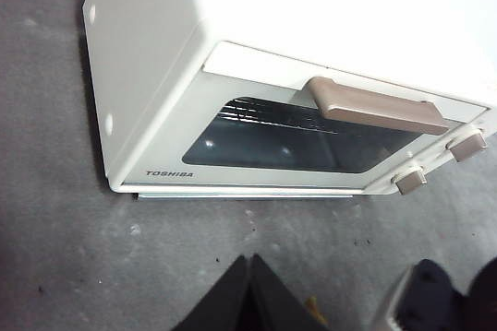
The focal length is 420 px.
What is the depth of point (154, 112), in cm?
26.5
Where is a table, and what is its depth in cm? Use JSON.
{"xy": [31, 221], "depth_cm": 31.5}
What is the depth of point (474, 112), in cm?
37.8
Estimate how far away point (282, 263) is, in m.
0.423
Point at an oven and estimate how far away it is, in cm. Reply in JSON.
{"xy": [161, 100], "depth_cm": 25.6}
